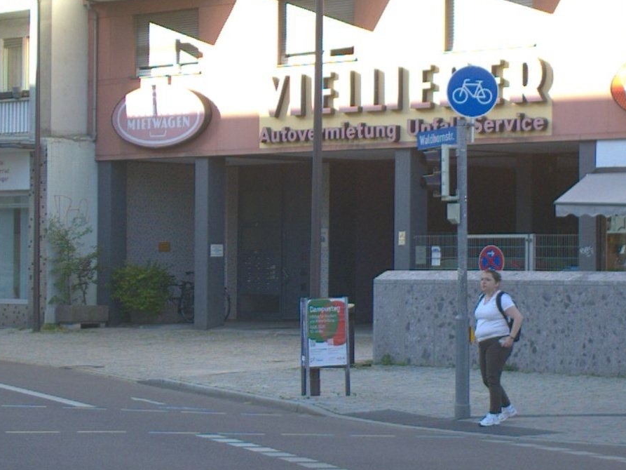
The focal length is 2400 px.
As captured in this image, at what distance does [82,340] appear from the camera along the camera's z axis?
50.8 m

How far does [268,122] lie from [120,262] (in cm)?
498

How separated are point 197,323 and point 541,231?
8.17 metres

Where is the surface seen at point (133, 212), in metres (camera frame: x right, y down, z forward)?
(-3.86, -0.48, 51.57)

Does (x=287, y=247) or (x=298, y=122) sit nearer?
(x=298, y=122)

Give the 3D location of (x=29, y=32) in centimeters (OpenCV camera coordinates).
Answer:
(-626, -444, 5300)

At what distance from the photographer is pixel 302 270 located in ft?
174

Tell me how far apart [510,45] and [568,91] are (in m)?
1.78

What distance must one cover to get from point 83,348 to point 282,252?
7327 millimetres

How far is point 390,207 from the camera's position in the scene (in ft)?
173

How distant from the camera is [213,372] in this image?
41704mm

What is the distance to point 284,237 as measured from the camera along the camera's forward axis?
53.3 metres

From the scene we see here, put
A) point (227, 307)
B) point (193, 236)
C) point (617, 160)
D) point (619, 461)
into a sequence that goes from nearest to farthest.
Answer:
point (619, 461), point (617, 160), point (227, 307), point (193, 236)

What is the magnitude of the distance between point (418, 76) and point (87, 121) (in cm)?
914

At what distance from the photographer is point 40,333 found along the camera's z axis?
2031 inches

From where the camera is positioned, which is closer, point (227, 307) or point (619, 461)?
point (619, 461)

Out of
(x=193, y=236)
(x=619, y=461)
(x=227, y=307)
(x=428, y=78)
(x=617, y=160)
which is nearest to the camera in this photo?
(x=619, y=461)

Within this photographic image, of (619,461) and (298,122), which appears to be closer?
(619,461)

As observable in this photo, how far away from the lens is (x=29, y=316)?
170 ft

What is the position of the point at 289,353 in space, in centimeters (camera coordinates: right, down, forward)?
(-45, 226, 4612)

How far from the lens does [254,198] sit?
178 ft

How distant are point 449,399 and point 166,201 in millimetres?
20897

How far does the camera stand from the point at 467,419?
29.3m
